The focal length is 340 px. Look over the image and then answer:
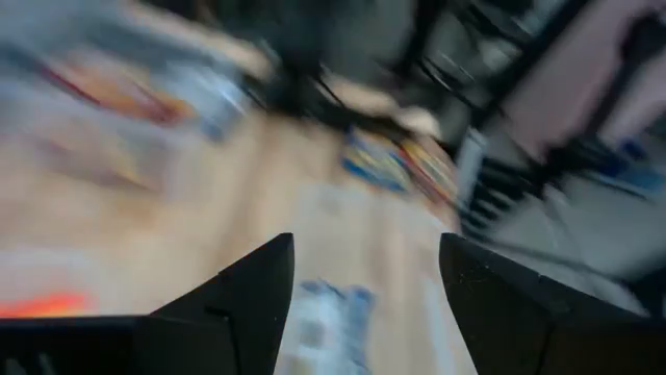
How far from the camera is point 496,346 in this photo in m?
0.075

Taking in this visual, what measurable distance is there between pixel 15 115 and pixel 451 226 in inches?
27.90

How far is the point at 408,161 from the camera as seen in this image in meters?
0.665

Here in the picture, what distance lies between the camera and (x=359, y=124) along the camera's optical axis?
28.03 inches

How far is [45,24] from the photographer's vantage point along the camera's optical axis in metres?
0.443

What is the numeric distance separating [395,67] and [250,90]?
95.57 inches

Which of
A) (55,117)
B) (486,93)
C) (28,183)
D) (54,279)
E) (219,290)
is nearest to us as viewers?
(219,290)

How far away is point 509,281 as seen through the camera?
0.071 meters

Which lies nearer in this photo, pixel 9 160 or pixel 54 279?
pixel 54 279

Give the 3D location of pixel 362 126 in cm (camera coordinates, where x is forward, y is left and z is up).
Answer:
(71.4, -5.6, 13.5)

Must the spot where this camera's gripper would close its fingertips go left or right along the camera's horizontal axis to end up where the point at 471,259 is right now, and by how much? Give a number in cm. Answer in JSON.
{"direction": "right", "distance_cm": 2.4}

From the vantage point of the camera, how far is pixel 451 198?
26.15 inches

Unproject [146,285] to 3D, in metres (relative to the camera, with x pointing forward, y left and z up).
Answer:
(0.389, 0.221, -0.111)

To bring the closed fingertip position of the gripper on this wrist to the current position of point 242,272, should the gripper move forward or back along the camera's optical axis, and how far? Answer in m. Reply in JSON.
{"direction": "back", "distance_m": 0.033}

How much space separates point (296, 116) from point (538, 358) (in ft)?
2.144

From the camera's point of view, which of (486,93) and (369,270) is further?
(486,93)

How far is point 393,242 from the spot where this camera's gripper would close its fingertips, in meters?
0.473

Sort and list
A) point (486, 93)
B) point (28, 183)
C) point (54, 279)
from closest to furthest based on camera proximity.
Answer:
point (54, 279), point (28, 183), point (486, 93)

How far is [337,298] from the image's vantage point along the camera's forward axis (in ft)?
1.529

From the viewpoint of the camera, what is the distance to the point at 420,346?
1.528 ft

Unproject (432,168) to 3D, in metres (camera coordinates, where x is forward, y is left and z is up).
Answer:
(0.653, -0.187, 0.043)

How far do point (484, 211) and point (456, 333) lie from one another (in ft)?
1.409

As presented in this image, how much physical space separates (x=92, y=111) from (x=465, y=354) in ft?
2.177

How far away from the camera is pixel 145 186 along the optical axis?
1.527 feet

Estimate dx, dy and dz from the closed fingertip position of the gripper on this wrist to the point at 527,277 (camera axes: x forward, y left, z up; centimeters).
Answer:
(-3.6, -3.2, 0.0)

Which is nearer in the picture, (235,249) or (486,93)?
(235,249)

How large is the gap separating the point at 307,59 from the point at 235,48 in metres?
0.223
